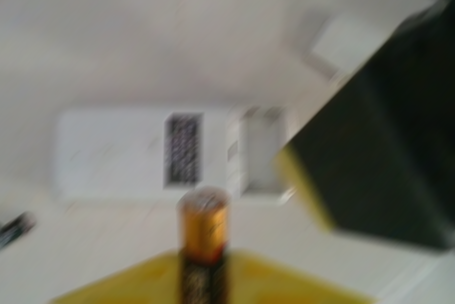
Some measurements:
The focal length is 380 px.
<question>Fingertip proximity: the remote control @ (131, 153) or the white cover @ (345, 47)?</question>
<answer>The remote control</answer>
